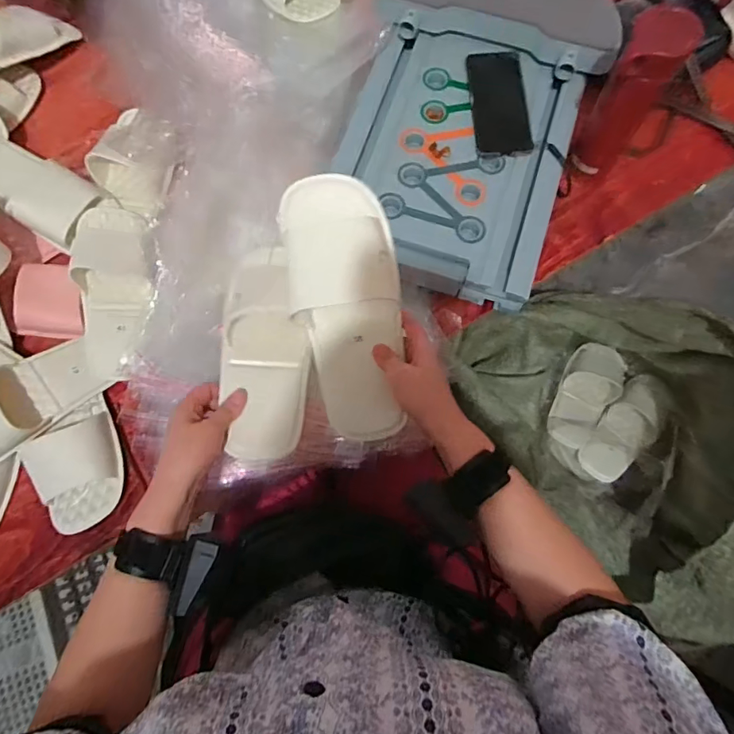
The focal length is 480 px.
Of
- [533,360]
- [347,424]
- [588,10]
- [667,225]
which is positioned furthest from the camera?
[667,225]

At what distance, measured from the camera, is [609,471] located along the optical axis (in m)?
0.961

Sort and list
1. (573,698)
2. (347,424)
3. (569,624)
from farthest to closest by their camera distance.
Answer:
(347,424), (569,624), (573,698)

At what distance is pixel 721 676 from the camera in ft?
3.751

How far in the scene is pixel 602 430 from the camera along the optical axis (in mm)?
974

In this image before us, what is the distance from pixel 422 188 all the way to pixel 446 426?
0.350 meters

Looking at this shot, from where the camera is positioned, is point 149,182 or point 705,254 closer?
point 149,182

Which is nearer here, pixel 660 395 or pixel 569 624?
pixel 569 624

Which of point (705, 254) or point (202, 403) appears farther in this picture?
point (705, 254)

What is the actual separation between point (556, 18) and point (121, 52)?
0.674m

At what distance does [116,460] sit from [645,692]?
586 mm

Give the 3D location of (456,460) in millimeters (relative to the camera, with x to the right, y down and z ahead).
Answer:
(85, 88, 452)

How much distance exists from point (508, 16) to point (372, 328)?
0.533 m

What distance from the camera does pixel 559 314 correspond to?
0.927m

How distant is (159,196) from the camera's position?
2.322 ft

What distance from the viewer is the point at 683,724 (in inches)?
11.52

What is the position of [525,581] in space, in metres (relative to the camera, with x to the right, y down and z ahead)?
(0.139, 0.188, 0.418)

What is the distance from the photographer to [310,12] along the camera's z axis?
2.536ft

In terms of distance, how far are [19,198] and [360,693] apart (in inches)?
28.16

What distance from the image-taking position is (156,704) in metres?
0.320

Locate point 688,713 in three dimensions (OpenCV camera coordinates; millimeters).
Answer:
(205, 221, 304)

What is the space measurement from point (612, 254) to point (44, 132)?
1233mm

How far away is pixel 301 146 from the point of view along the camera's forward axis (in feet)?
2.249
